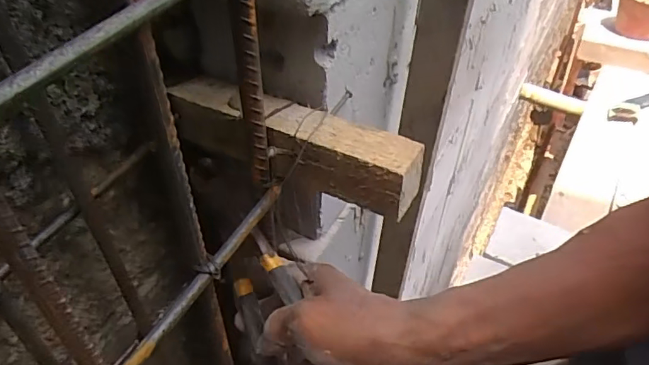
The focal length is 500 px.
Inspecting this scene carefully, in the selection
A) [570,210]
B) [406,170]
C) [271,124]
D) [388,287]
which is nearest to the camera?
[406,170]

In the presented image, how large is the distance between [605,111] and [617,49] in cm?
37.3

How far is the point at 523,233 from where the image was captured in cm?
133.9

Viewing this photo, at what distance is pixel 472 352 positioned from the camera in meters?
0.276

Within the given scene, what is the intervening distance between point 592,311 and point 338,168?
0.161 metres

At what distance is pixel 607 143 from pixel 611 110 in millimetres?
160

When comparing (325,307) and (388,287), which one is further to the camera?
(388,287)

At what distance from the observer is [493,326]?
0.277 m

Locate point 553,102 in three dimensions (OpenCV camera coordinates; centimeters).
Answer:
(92.7, -32.5, 202.8)

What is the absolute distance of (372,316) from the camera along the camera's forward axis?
0.275 meters

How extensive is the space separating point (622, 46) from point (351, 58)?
210.5 cm

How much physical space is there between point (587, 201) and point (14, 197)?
1.555m

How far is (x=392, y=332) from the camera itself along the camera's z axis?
0.888 feet

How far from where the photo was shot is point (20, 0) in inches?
10.35

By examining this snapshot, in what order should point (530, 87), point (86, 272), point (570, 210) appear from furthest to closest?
point (530, 87) → point (570, 210) → point (86, 272)

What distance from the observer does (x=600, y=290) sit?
27.8 cm

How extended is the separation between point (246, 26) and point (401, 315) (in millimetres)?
173

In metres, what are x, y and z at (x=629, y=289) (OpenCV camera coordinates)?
(0.167, 0.059, 0.275)

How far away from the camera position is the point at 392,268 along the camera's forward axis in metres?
0.562

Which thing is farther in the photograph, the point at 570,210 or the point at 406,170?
the point at 570,210

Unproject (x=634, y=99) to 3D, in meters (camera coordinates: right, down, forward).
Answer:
(1.163, -0.310, 1.878)

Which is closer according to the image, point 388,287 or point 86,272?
point 86,272

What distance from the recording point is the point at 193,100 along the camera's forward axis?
329 mm
